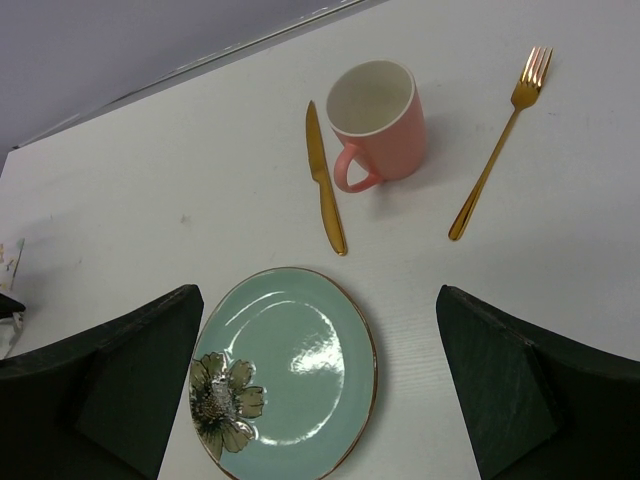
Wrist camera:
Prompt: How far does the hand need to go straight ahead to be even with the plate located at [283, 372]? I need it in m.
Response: The plate located at [283, 372] is 0.07 m ahead.

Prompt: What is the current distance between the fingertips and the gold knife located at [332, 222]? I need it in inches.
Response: approx 11 in

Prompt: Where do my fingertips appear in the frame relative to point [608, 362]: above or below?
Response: The fingertips appear above point [608, 362] in the frame.

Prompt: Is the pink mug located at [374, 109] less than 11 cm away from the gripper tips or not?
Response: no

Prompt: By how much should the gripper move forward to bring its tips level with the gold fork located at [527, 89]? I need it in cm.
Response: About 28 cm along the axis.

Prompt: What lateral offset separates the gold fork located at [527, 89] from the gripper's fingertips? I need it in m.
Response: It's 0.21 m to the right.

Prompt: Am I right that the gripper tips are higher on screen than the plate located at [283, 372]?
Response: Yes.

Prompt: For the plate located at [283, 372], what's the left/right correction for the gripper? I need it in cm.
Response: My estimate is 3 cm to the left.

